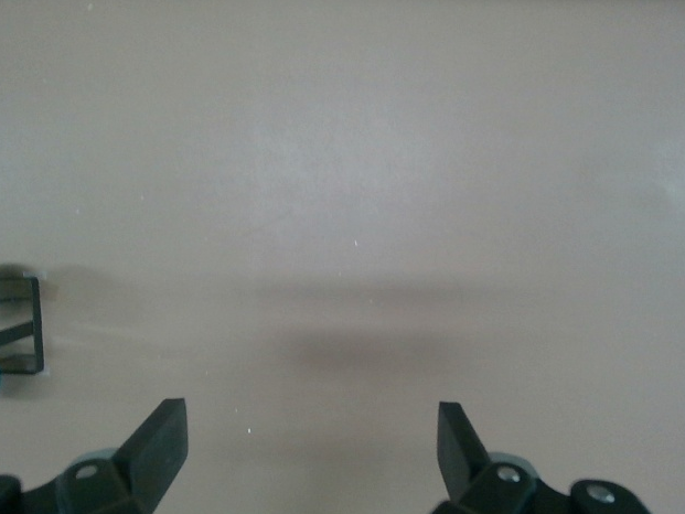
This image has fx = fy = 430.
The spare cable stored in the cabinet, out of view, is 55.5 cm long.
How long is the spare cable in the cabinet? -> 55.5 cm
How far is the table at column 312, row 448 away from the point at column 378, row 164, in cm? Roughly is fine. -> Measured point to point, the table at column 312, row 448 and the point at column 378, row 164 are 40 centimeters apart.
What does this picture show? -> It shows a mostly bare, pale surface with two dark gripper fingers at the bottom and part of a black object at the left edge.
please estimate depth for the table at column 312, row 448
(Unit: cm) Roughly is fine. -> The z-distance from the camera to the table at column 312, row 448 is 59 centimeters.
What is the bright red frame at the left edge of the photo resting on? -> The frame at the left edge is black, not red, and it appears to rest on the pale, plain surface.
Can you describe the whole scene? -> A pale greyish surface fills nearly the whole view, with soft shadows and a few tiny light specks on it. Two dark gripper fingers with metal screws reach in from the bottom corners. Part of a black frame-like object shows at the left edge.
